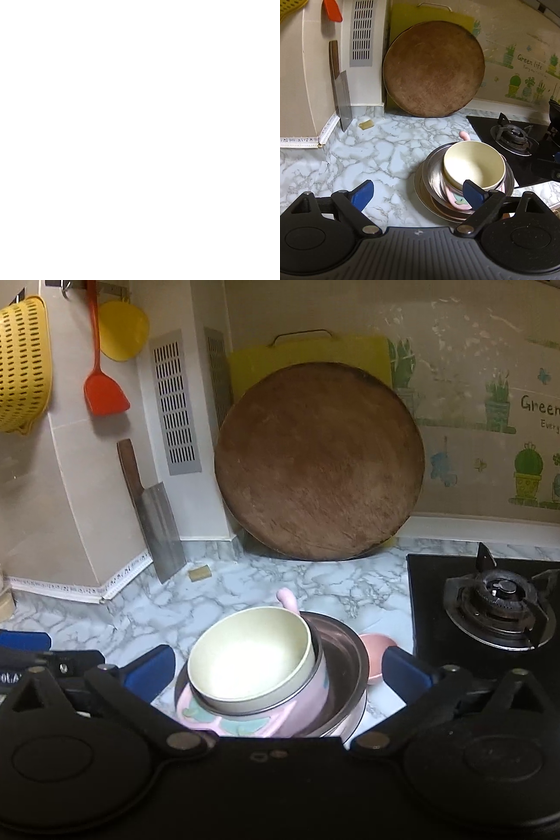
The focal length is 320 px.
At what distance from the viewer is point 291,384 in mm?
483

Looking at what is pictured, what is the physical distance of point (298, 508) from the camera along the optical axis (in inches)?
23.66

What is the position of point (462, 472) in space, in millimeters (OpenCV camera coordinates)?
(396, -193, 600)

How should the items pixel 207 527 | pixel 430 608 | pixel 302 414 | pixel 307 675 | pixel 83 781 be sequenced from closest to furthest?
pixel 83 781 < pixel 307 675 < pixel 430 608 < pixel 302 414 < pixel 207 527

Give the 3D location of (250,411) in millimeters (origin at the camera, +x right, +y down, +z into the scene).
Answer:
(-50, -259, 518)

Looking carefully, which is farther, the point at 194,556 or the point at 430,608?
the point at 194,556

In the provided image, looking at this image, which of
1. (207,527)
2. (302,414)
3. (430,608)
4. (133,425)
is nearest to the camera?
(430,608)

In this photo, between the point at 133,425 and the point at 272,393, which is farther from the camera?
the point at 133,425

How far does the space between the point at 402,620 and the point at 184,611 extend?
1.215ft

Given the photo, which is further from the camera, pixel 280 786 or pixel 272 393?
pixel 272 393

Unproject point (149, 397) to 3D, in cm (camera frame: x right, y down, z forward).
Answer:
(-26.8, -33.9, 56.5)

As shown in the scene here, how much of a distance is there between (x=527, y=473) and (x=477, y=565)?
27.9cm

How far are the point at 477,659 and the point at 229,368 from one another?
2.292 ft

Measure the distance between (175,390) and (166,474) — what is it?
0.18 meters

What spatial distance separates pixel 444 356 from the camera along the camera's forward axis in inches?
19.52

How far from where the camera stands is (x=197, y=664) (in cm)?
27.5

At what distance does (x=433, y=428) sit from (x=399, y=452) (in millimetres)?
160

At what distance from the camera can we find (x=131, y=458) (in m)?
0.54

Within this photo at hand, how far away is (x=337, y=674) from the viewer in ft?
0.91

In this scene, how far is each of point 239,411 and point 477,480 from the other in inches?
20.36

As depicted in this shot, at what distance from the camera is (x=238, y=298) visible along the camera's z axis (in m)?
0.54

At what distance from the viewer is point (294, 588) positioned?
0.58 meters

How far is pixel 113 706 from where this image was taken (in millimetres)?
65
